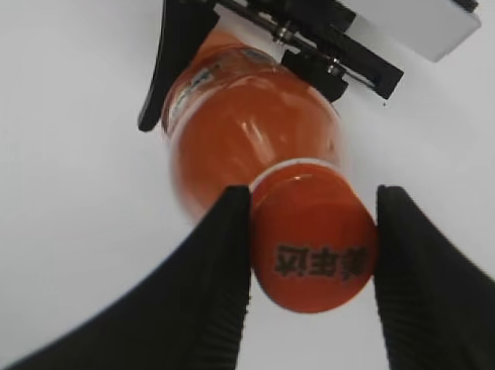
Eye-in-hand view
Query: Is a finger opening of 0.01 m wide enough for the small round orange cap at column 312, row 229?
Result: No
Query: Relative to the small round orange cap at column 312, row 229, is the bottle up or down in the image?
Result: up
